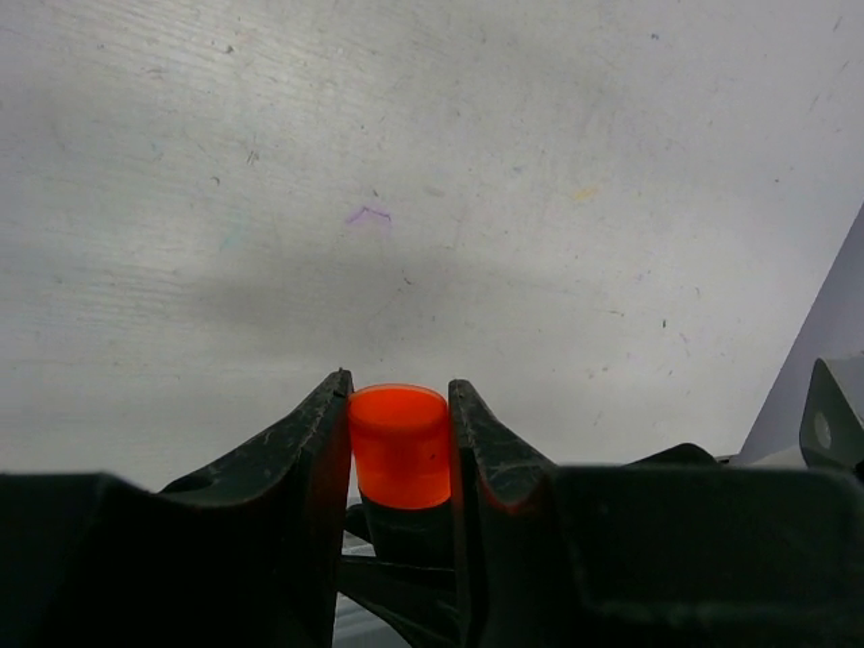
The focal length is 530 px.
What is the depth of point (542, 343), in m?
0.398
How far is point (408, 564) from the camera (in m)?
0.171
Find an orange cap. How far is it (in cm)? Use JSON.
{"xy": [397, 421], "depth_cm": 13.8}
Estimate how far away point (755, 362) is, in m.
0.592
